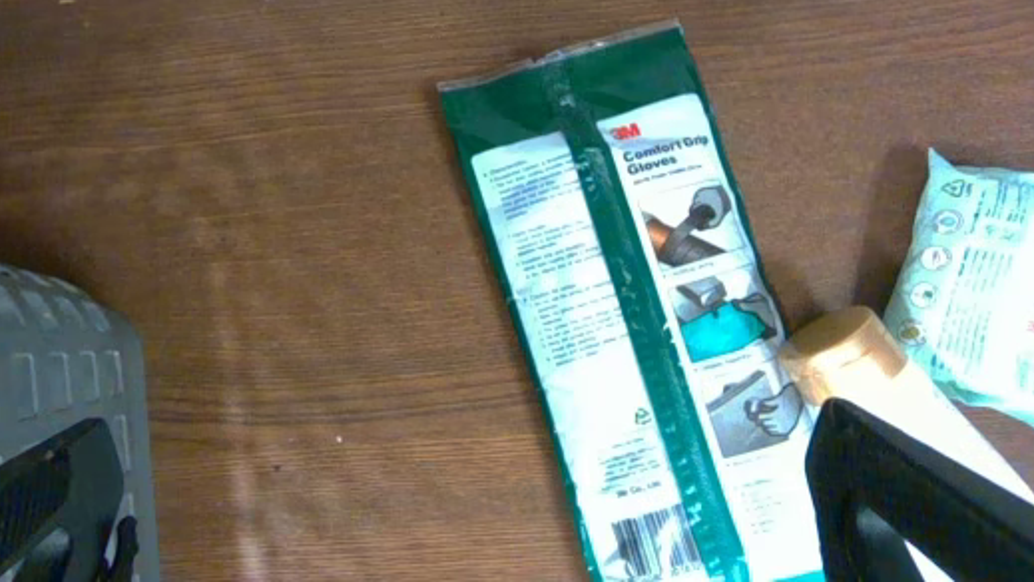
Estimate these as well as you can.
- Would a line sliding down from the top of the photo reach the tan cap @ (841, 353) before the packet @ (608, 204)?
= no
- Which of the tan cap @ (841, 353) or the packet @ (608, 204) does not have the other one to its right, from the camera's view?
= the tan cap
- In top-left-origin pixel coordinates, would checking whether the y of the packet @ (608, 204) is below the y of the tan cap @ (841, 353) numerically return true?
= yes
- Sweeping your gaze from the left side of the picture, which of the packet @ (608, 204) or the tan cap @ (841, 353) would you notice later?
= the tan cap
